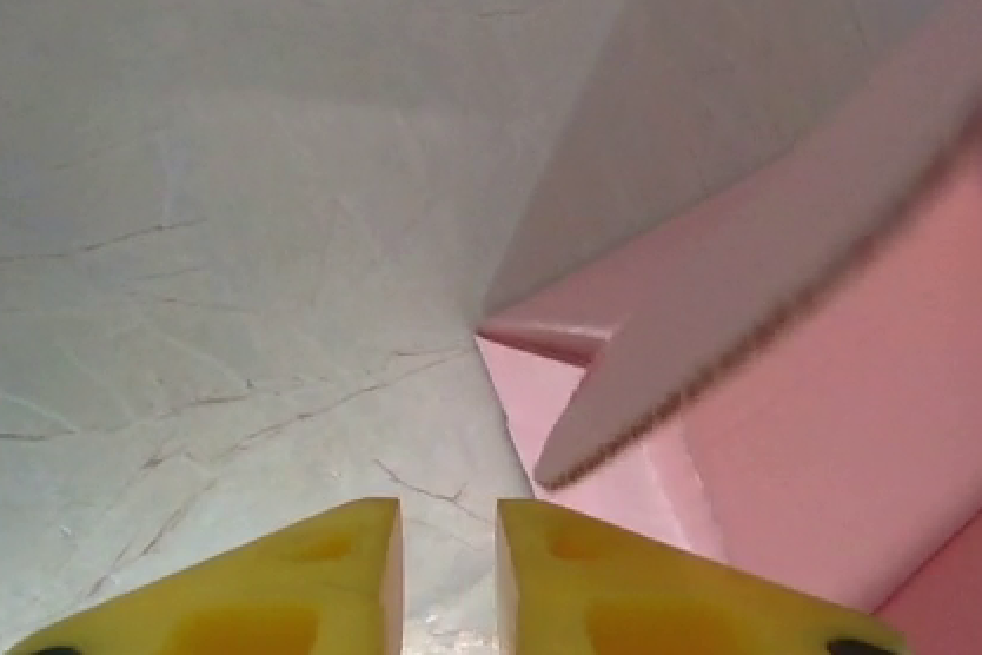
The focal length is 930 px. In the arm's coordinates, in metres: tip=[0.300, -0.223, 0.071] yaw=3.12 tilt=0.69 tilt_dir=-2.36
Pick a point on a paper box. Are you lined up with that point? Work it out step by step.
Paper box: pixel (856, 387)
Where the gripper would land if lowered straight down: (274, 445)
Error right in the picture ≈ 0.121 m
Error up in the picture ≈ -0.001 m
Picture right, in the arm's axes = (cos(yaw), sin(yaw)) = (cos(3.12), sin(3.12)) = (-1.000, 0.022)
Picture up, in the arm's axes = (-sin(yaw), cos(yaw)) = (-0.022, -1.000)
Move = error right × picture right + error up × picture up = 0.121 × (-1.000, 0.022) + (-0.001) × (-0.022, -1.000) = (-0.121, 0.004) m
Target = tip + move = (0.300, -0.223) + (-0.121, 0.004) = (0.179, -0.219) m
Distance to move = √((-0.121)² + 0.004²) = 0.121 m
Lined up (within 0.02 m)? 0.121 ≥ 0.02, so no
